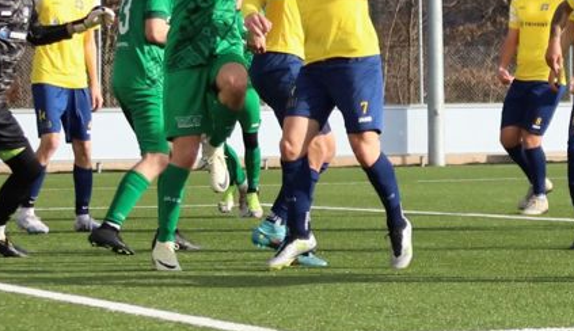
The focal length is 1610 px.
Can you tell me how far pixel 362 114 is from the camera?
7.30 meters

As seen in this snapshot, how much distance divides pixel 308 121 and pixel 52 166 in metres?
12.8

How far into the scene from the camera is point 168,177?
7748mm

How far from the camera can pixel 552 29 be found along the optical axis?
11.0 meters

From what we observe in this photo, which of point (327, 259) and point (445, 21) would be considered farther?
point (445, 21)

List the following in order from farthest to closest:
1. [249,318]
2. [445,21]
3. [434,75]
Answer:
[445,21]
[434,75]
[249,318]

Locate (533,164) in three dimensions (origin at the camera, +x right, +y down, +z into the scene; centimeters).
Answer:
(180, -1, 1174)

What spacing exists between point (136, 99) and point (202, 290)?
10.8 ft

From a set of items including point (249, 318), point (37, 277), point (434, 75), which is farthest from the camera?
point (434, 75)

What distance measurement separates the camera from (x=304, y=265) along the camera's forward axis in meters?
7.75

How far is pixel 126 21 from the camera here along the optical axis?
982 cm

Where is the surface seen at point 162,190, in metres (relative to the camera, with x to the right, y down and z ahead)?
(-0.59, 0.12, 7.67)

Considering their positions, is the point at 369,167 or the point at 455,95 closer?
the point at 369,167

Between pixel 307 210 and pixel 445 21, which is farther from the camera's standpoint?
pixel 445 21

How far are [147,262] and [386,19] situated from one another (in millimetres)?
23461

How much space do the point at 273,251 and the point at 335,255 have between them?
455 millimetres

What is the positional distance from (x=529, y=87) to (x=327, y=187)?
12.4ft

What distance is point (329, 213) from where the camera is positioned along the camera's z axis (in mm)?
11789

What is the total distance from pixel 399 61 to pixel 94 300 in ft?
61.7

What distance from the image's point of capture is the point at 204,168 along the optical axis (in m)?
19.8

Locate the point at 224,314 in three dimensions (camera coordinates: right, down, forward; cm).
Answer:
(-22, 53, 579)

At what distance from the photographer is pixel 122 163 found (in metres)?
20.4

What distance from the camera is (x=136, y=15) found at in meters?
9.57
